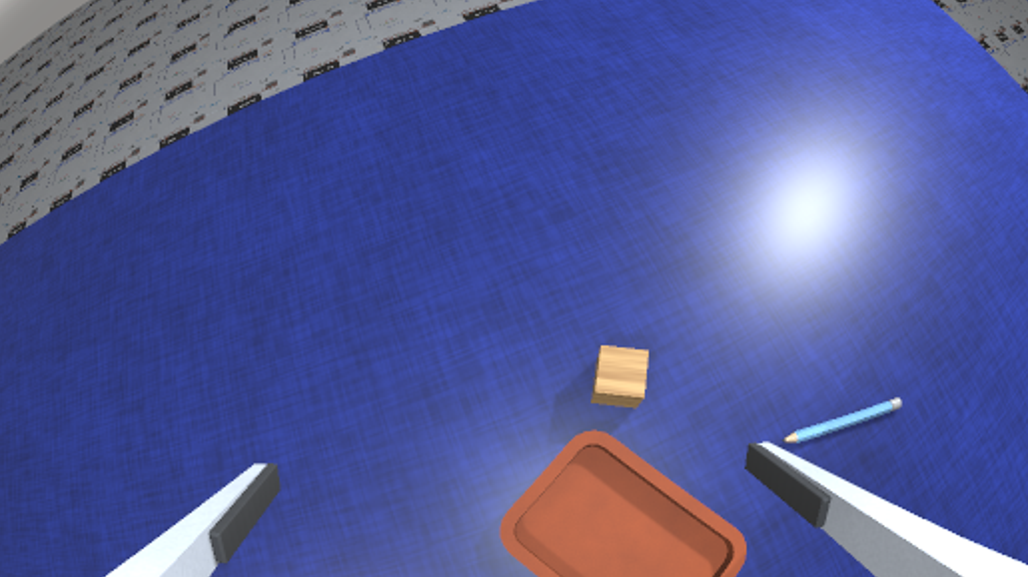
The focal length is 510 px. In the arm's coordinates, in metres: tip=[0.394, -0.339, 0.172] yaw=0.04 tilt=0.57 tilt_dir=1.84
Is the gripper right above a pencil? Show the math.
Pencil: at (843, 422)
Going straight down, the gripper lands at: (539, 502)
Gap right in the picture ≈ 0.204 m
Gap up in the picture ≈ 0.020 m
Picture right, in the arm's axes = (cos(yaw), sin(yaw)) = (cos(0.04), sin(0.04)) = (0.999, 0.040)
Picture up, in the arm's axes = (-sin(yaw), cos(yaw)) = (-0.040, 0.999)
Move = gap right * picture right + gap up * picture up = 0.204 * (0.999, 0.040) + 0.020 * (-0.040, 0.999) = (0.203, 0.028) m
Target = tip + move = (0.394, -0.339) + (0.203, 0.028) = (0.597, -0.311) m
Length of the move = sqrt(0.203^2 + 0.028^2) = 0.205 m
Lined up (within 0.02 m)? 0.205 >= 0.02, so no
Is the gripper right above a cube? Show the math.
Cube: at (619, 376)
Going straight down, the gripper lands at: (539, 502)
Gap right in the picture ≈ 0.051 m
Gap up in the picture ≈ 0.069 m
Picture right, in the arm's axes = (cos(yaw), sin(yaw)) = (cos(0.04), sin(0.04)) = (0.999, 0.040)
Picture up, in the arm's axes = (-sin(yaw), cos(yaw)) = (-0.040, 0.999)
Move = gap right * picture right + gap up * picture up = 0.051 * (0.999, 0.040) + 0.069 * (-0.040, 0.999) = (0.048, 0.071) m
Target = tip + move = (0.394, -0.339) + (0.048, 0.071) = (0.442, -0.268) m
Length of the move = sqrt(0.048^2 + 0.071^2) = 0.086 m
Lined up (within 0.02 m)? 0.086 >= 0.02, so no
